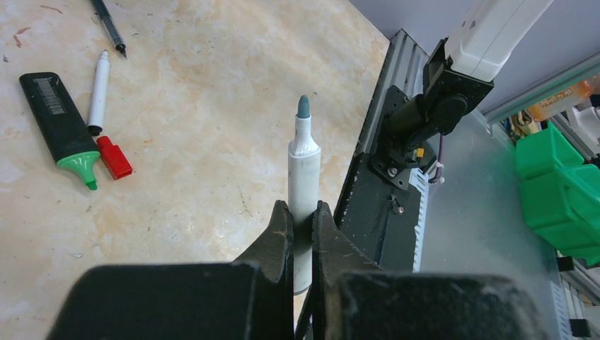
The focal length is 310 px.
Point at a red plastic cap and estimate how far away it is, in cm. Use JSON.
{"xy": [117, 164], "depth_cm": 23.1}
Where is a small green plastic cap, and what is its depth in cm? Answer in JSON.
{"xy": [78, 163], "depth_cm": 21.4}
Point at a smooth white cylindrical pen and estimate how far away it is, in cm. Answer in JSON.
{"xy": [102, 67], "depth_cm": 25.8}
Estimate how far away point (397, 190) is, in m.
0.42
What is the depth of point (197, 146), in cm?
28.6
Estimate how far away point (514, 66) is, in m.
0.64
